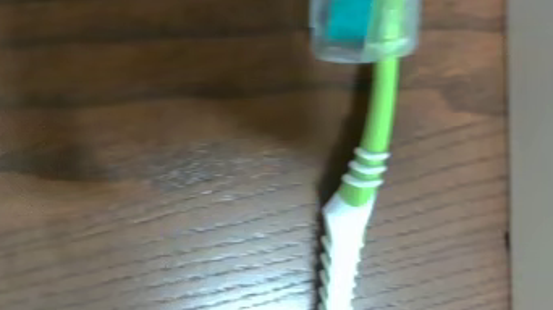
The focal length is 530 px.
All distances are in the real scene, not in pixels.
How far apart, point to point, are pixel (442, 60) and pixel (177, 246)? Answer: About 8.4 centimetres.
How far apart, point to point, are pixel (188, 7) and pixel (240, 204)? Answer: About 5.0 centimetres.
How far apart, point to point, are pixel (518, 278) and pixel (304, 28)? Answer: About 9.4 centimetres.
